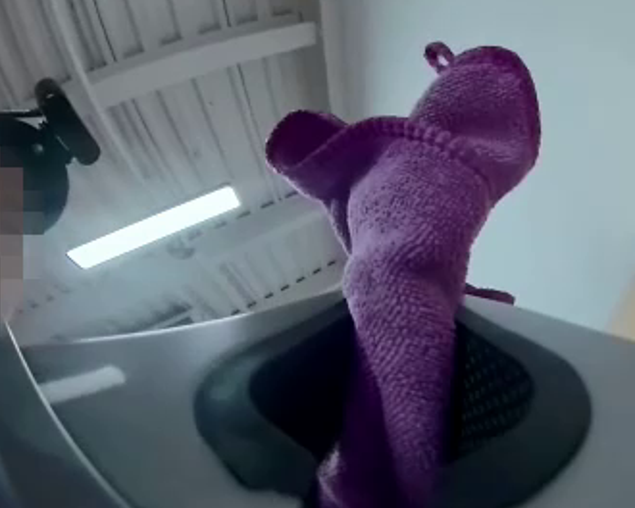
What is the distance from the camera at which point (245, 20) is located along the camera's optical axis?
1396mm

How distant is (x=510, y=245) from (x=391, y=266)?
1194 mm

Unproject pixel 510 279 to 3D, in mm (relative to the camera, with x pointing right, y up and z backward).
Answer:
(823, -165, -1139)

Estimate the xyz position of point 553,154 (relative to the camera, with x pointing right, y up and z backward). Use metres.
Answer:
(0.668, 0.243, -0.623)

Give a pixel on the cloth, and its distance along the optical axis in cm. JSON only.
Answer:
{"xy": [414, 228], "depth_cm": 8.1}

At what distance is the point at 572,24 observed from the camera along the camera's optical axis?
0.35 m

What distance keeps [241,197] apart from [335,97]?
1256 millimetres

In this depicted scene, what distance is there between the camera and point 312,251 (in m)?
3.52

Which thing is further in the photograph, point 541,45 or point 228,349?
point 541,45

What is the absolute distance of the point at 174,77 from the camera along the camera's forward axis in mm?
1340

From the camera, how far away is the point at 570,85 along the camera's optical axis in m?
0.46

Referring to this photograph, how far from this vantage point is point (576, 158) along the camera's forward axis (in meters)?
0.56

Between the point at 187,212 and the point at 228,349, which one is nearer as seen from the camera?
the point at 228,349

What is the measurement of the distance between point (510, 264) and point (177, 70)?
73.29 inches

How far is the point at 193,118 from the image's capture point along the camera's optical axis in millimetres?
1816

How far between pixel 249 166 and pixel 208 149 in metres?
0.36

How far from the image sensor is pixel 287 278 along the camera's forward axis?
3.73 meters

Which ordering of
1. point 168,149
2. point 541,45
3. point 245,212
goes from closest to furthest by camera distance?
1. point 541,45
2. point 168,149
3. point 245,212
